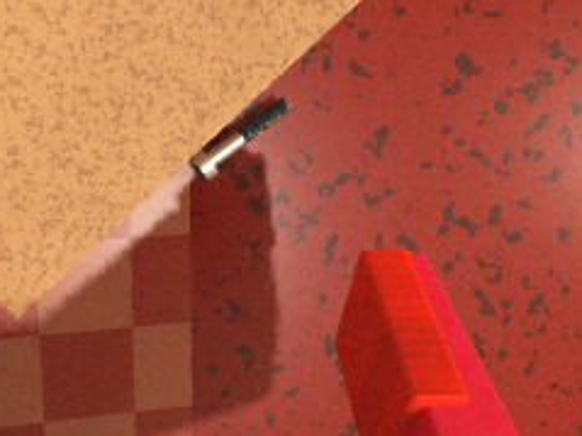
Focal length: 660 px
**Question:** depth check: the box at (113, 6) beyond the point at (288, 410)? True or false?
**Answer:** False

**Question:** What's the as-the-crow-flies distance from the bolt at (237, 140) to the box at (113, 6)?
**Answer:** It's about 0.056 meters.

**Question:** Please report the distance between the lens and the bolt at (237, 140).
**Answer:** Somewhere near 0.146 meters.

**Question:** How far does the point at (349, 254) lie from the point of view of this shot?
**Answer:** About 0.170 meters.

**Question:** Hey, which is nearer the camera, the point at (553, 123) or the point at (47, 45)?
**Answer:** That would be the point at (47, 45).

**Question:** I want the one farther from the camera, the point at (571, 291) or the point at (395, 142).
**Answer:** Farther: the point at (571, 291)

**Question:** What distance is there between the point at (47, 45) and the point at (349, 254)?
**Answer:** Straight line: 0.098 meters.

